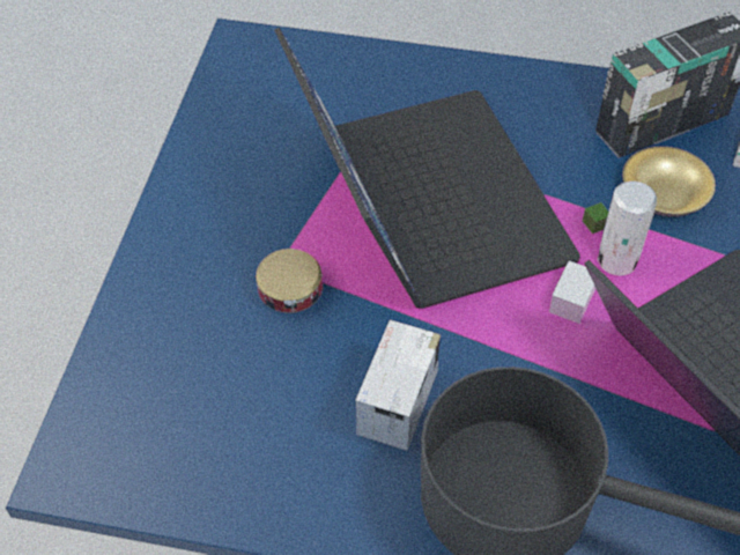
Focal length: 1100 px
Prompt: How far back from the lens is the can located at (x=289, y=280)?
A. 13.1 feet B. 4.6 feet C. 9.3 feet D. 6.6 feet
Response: B

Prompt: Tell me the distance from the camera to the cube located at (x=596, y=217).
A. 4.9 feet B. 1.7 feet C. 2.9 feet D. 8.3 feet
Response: A

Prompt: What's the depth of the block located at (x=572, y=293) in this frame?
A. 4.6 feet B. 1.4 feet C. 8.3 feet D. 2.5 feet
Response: A

